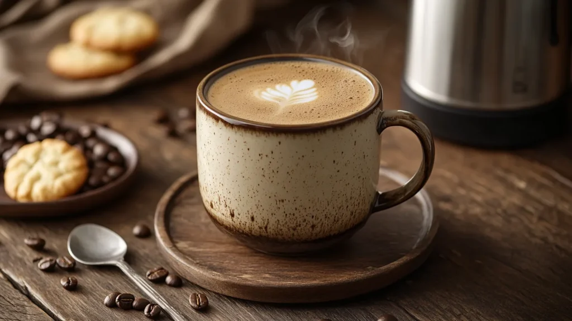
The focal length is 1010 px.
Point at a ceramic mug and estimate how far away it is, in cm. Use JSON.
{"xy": [297, 169], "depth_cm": 46.3}
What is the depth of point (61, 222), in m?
0.55
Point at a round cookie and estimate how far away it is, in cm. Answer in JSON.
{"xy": [115, 30], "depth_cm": 71.2}
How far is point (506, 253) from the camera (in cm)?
52.4
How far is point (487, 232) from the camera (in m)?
0.54
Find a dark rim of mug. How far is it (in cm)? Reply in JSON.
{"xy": [274, 58], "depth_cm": 52.0}
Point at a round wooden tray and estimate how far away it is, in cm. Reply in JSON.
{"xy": [301, 273], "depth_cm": 48.7}
